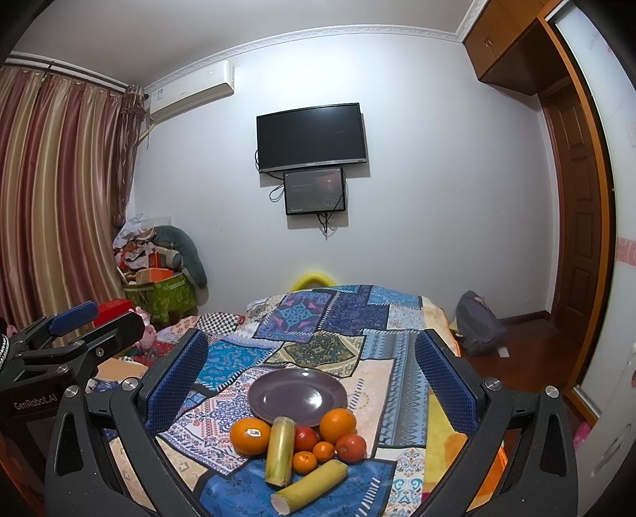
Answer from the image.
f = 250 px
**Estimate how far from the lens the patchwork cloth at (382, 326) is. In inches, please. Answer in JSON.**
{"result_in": 28}

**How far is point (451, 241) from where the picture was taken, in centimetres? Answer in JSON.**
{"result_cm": 150}

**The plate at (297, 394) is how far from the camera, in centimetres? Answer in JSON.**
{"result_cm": 45}

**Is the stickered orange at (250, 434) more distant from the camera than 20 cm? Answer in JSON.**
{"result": true}

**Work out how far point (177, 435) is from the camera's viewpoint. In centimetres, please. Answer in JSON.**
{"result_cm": 29}

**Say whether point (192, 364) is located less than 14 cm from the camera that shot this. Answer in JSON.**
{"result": true}

